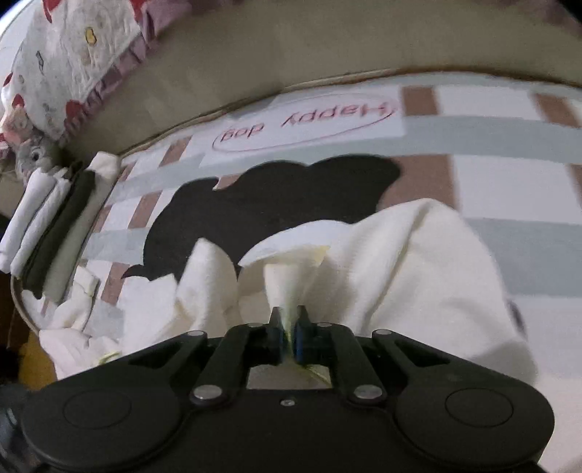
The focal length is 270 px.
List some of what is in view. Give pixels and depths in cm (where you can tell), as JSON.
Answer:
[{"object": "cream-white garment", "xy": [400, 262], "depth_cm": 15.3}, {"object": "printed pillow", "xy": [73, 61]}, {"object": "beige headboard", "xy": [291, 47], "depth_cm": 31.3}, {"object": "bed sheet", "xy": [509, 174], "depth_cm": 17.5}, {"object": "black garment", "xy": [61, 231], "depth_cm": 45.0}]

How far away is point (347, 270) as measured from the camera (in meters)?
0.154

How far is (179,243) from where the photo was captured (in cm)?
32.1

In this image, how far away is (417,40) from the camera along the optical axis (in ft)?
0.791

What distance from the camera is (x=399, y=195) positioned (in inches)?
8.66

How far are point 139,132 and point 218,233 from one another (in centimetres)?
49.3

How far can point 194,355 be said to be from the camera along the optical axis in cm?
7.6

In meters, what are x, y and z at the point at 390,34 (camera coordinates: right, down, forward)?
(0.137, -0.291, 0.250)

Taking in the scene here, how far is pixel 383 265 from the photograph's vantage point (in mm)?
150

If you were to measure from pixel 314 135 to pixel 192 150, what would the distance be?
232 mm

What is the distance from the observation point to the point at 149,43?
0.318 metres

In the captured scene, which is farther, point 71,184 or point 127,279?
point 71,184

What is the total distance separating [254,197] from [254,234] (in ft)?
0.169

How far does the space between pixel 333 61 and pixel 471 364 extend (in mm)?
408

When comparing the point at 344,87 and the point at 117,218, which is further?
the point at 117,218

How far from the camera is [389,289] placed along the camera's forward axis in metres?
0.151

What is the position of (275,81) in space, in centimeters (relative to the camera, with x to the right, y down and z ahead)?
(-1.7, -28.5, 37.9)

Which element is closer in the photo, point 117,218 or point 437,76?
point 437,76
